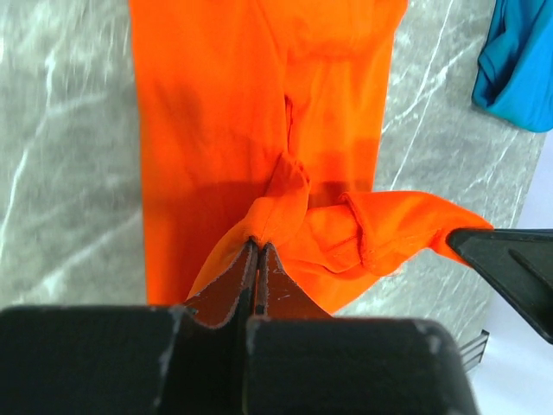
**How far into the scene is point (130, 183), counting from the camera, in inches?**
8 inches.

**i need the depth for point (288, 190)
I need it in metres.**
0.20 metres.

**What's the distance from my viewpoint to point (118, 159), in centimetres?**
19 centimetres.

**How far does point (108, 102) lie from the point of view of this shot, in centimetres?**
18 centimetres.

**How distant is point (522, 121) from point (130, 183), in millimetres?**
480 millimetres.

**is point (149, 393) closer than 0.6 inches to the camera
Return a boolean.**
False

